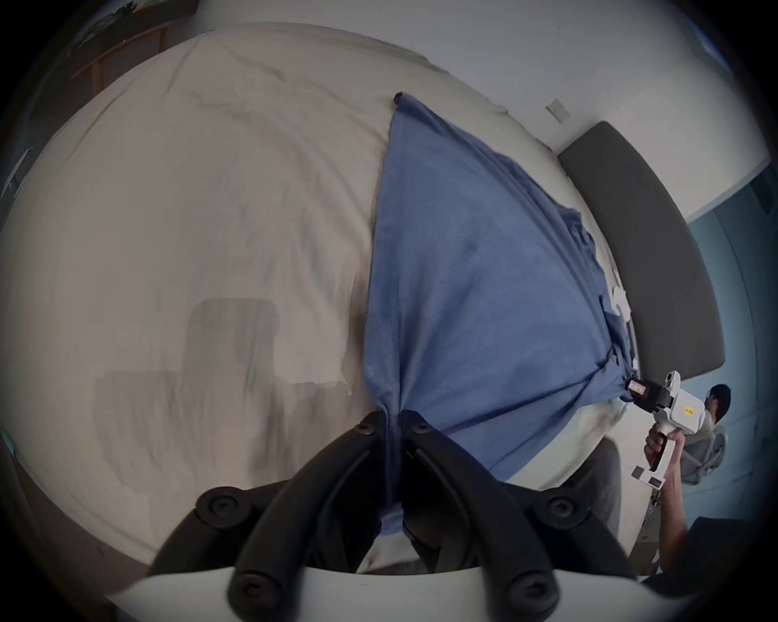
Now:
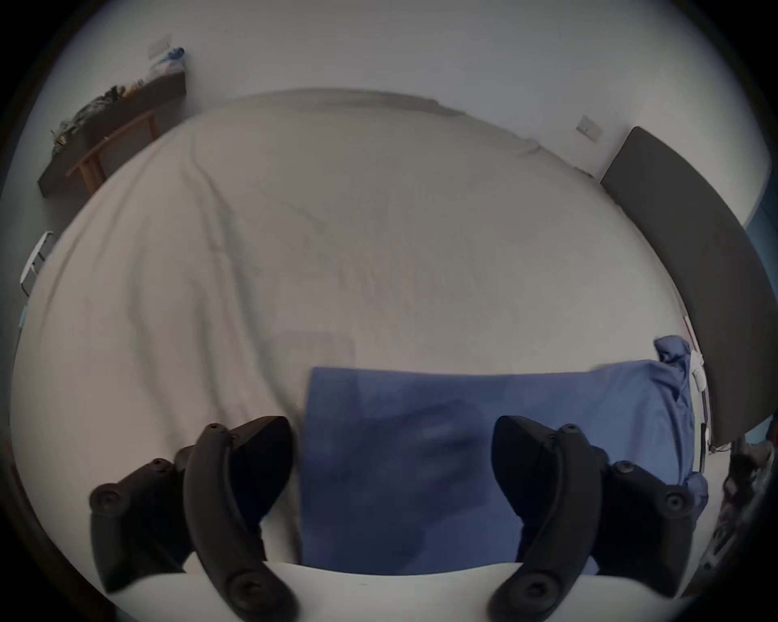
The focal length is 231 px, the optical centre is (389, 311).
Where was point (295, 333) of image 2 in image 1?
[356, 121]
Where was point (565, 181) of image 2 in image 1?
[515, 137]
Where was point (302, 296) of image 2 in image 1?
[357, 113]
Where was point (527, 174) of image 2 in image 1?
[482, 119]
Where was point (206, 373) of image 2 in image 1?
[313, 120]
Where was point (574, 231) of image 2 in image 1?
[506, 154]
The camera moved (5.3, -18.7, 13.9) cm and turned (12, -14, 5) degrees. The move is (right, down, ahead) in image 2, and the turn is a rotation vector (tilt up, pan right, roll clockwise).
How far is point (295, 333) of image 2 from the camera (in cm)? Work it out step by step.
Same point in image 1: (356, 121)
Lens distortion: too large to triangulate
Depth by eye ≈ 11.9 cm
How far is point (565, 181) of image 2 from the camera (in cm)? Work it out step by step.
Same point in image 1: (515, 137)
Lens distortion: too large to triangulate
Depth by eye ≈ 47.3 cm
